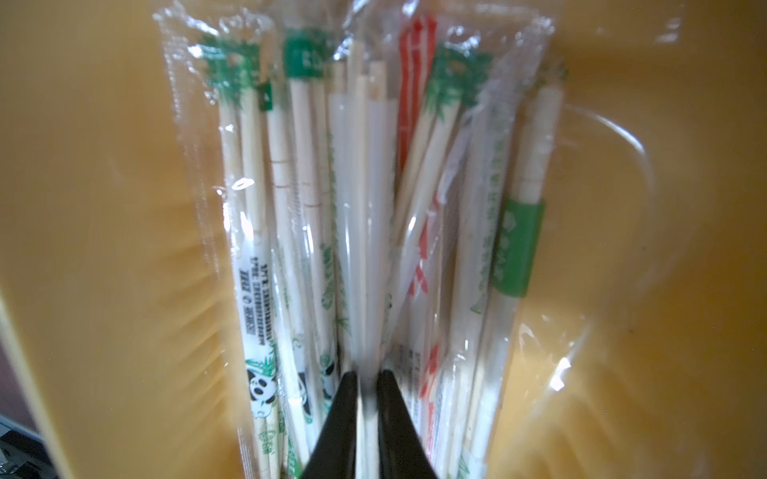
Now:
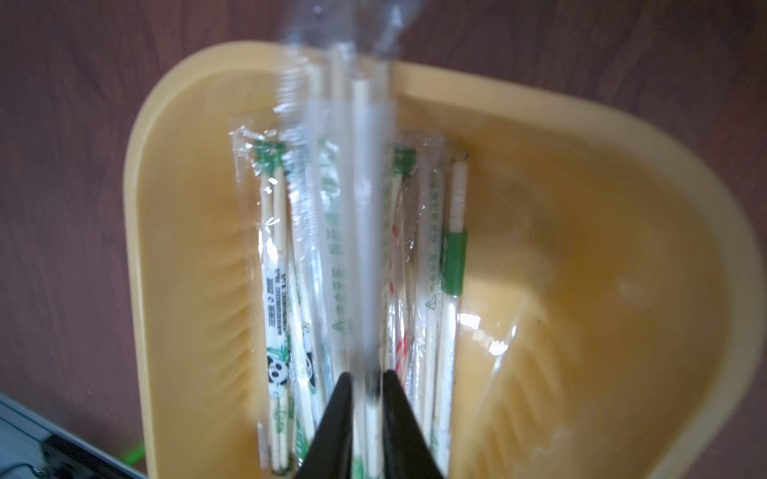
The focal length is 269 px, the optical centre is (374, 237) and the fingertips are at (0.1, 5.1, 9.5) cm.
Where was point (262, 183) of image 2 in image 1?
[221, 118]
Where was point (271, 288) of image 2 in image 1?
[247, 284]
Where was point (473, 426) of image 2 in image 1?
[515, 450]
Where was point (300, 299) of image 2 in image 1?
[289, 300]
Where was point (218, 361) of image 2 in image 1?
[180, 374]
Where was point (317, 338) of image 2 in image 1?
[313, 352]
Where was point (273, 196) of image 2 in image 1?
[240, 142]
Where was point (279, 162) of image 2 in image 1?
[248, 79]
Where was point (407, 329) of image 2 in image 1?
[439, 341]
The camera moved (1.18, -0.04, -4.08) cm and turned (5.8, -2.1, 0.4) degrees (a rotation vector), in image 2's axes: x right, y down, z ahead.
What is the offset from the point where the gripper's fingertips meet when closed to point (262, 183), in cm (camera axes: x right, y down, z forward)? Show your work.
Match in image 1: (221, 118)
Lens distortion: small
Without the rotation = (221, 118) rotated by (-5.8, 2.1, -0.4) degrees = (239, 152)
Disparity in y = 152 − 183 = -31 px
Pixels from centre = 152 − 237 = -85 px
Depth = (focal length × move down − pixels from centre × move ahead) ÷ disparity = (269 × (-0.04) − (-85) × (-4.08)) ÷ (-31) = (-10.76 − 346.8) ÷ (-31) = -357.56 ÷ (-31) = 11.5 cm
Right of the camera ≈ -4.8 cm
Down from the camera ≈ -2.1 cm
Offset = (right, down, depth) − fingertips = (-4.8, -2.1, 11.5) − (0.1, 5.1, 9.5) = (-4.9, -7.2, 2.0) cm
If I closed now, would that point be between the fingertips? no
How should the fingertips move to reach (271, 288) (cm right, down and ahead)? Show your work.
Match in image 1: (247, 284)
Lens distortion: small, but non-square pixels can throw off triangulation
Depth by eye ≈ 13.3 cm
Right of the camera = (x − centre x) × depth ÷ focal length = (271 − 374) × 13.3 ÷ 269 = -5.1 cm
Down from the camera = (y − centre y) × depth ÷ focal length = (288 − 237) × 13.3 ÷ 269 = 2.5 cm
Offset = (right, down, depth) − fingertips = (-5.1, 2.5, 13.3) − (0.1, 5.1, 9.5) = (-5.2, -2.6, 3.8) cm
If I closed now, would that point be between the fingertips? no
